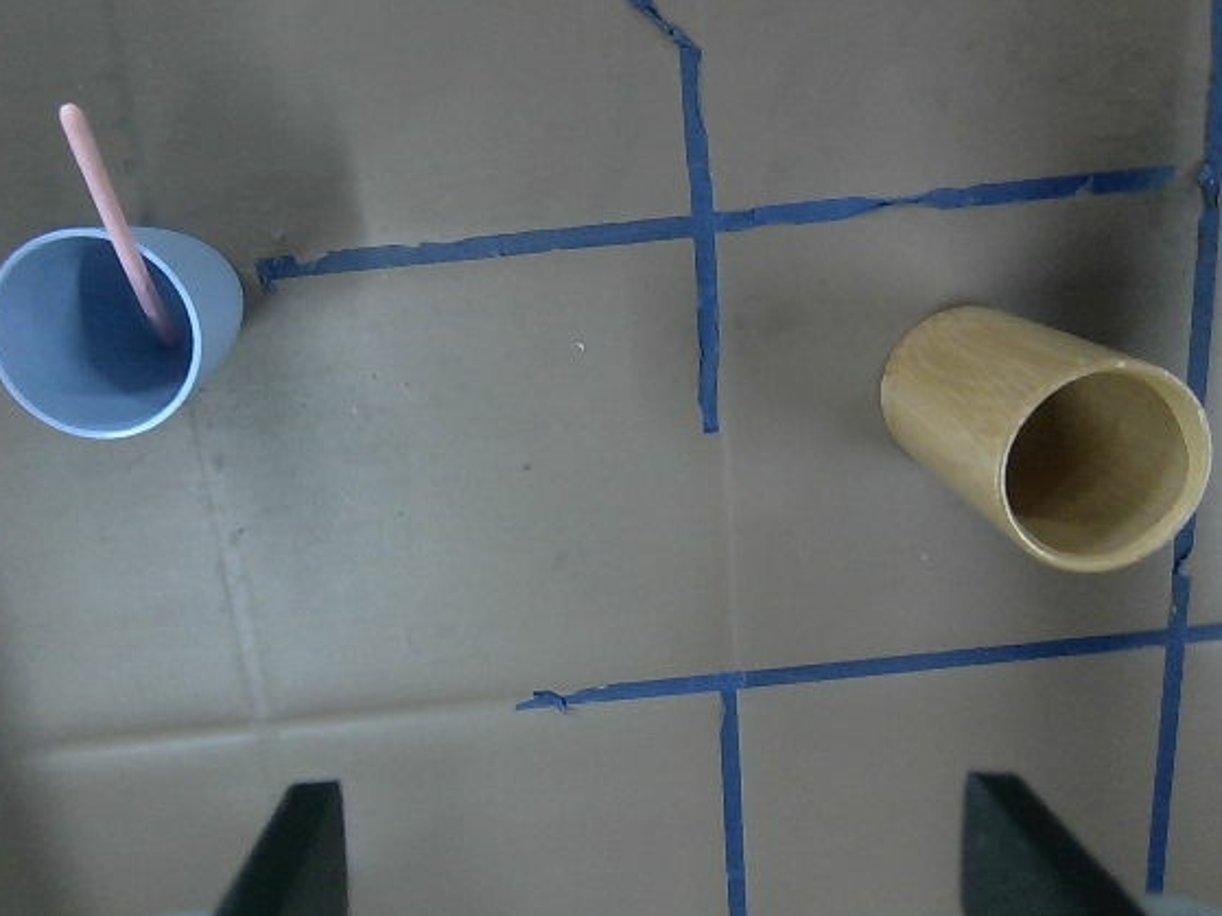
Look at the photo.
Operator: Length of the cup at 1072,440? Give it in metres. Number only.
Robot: 0.143
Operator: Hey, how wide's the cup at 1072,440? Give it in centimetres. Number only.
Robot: 7.9
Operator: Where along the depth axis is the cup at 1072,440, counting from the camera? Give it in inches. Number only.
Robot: 17.7
